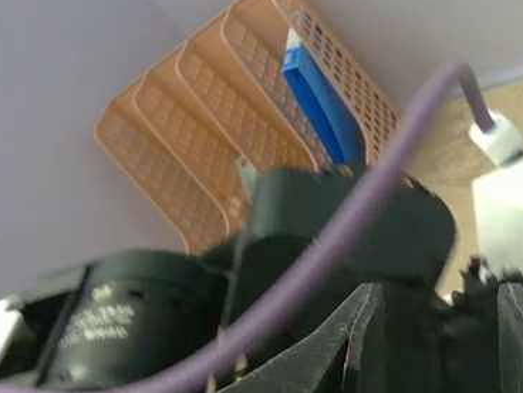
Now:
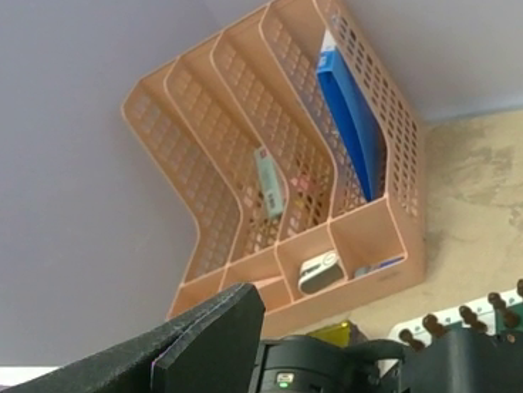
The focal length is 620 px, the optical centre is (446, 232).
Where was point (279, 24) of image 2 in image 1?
[242, 28]
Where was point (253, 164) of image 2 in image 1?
[235, 174]
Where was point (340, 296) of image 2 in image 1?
hidden
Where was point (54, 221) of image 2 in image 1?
[38, 253]
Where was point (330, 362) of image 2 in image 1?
moved
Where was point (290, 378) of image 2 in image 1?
moved
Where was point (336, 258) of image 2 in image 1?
hidden
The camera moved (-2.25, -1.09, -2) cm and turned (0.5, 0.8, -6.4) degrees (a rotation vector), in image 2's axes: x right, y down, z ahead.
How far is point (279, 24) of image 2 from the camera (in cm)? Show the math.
Same point in image 1: (242, 28)
Lens distortion: small
Without the rotation = (242, 28) rotated by (-0.5, -0.8, 6.4) degrees = (257, 11)
Parallax in x = 257 - 279 = -22 px
Pixels from centre = 257 - 446 = -189 px
Depth = (focal length * move right - pixels from centre * move ahead) / parallax = (620 * (-2.25) - (-189) * (-2)) / (-22) = (-1395 - 378) / (-22) = -1773 / (-22) = 80.6 cm
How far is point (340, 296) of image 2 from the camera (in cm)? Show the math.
Same point in image 1: hidden, so can't triangulate
Depth by eye ~ 73.7 cm
